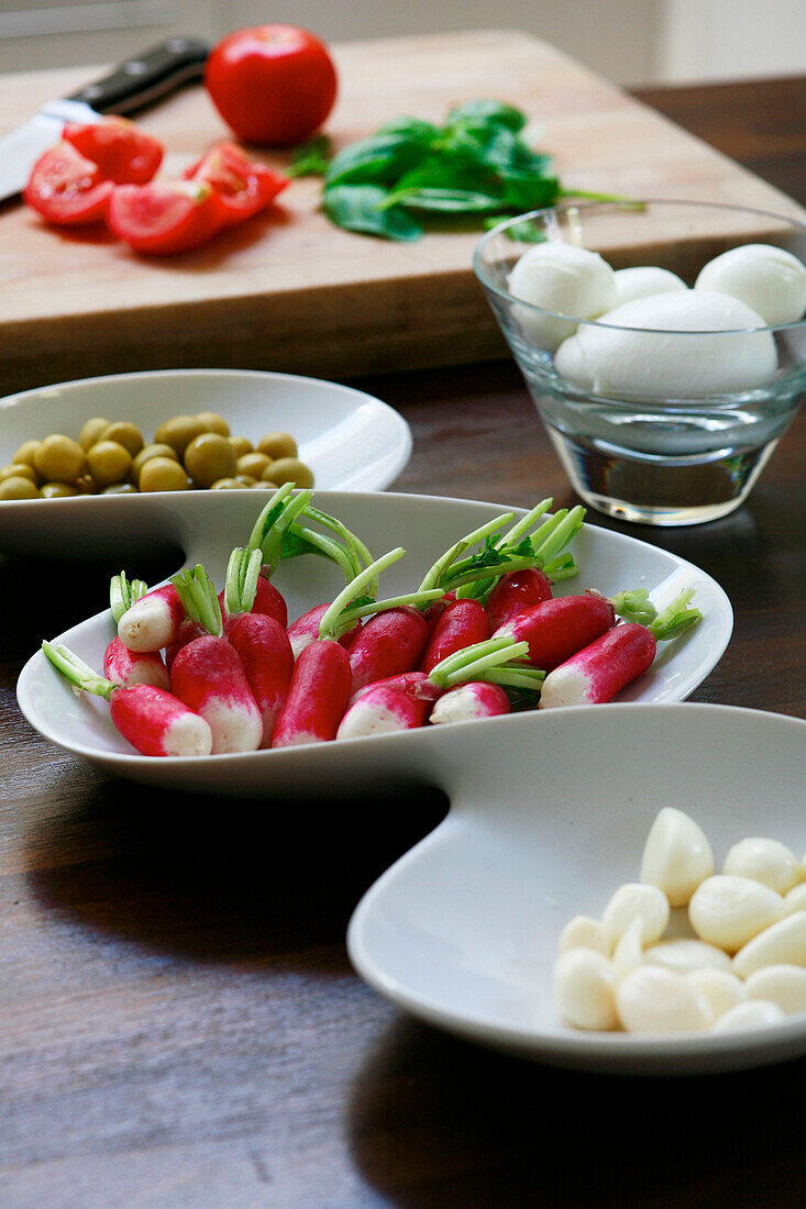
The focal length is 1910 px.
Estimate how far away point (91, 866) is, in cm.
64.1
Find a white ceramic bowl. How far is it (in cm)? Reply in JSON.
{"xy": [322, 583], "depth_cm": 73.7}
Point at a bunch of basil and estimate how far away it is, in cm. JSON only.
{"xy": [433, 173], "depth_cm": 104.2}
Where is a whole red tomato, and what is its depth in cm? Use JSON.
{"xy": [272, 84], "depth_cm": 113.3}
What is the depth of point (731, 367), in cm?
74.6
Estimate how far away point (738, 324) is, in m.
0.757
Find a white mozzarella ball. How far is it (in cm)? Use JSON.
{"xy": [673, 353], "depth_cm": 74.4}
